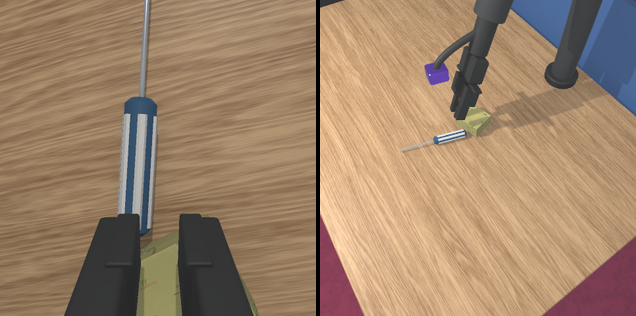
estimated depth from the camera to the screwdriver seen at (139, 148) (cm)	14.3
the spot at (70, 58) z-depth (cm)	17.2
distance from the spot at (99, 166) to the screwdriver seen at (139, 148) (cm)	3.8
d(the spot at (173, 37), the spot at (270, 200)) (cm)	11.3
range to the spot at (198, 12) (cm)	15.8
